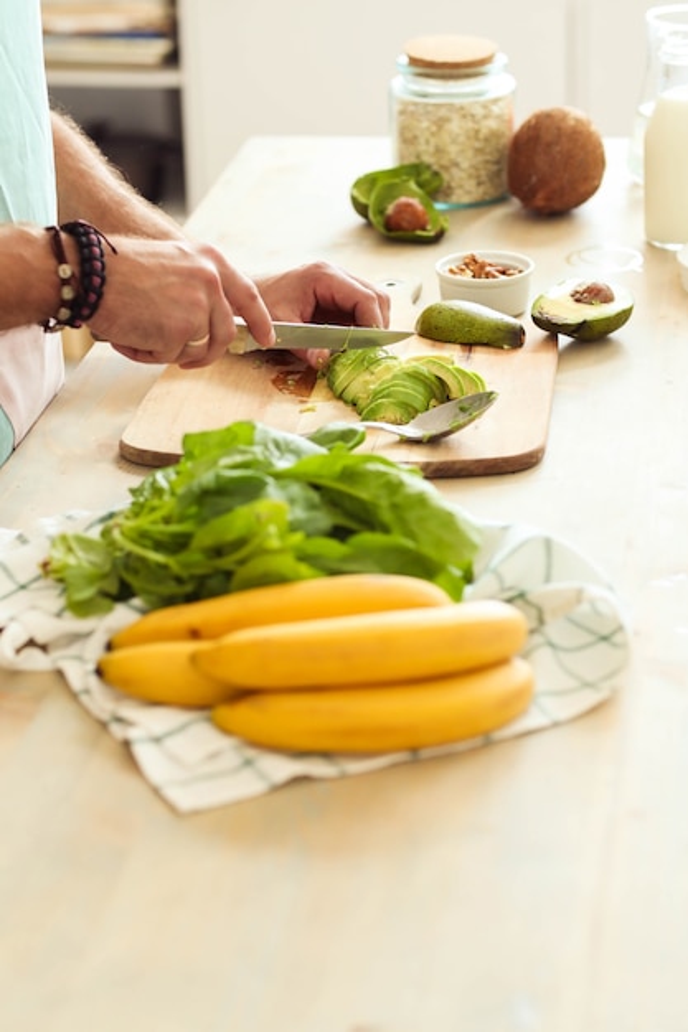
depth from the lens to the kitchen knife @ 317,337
approx. 166.3 cm
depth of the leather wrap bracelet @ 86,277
approx. 150.0 cm
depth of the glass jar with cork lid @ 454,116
approx. 202.4 cm
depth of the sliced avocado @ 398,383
approx. 160.9 cm
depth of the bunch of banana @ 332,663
approx. 123.0 cm
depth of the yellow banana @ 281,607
approx. 126.9 cm
